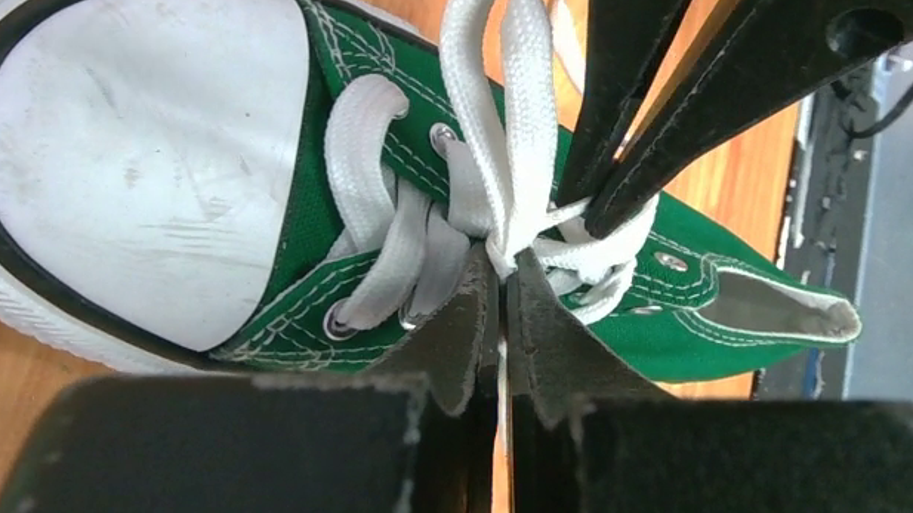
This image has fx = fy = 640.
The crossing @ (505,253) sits 2.5 centimeters from the gripper's fingertips.
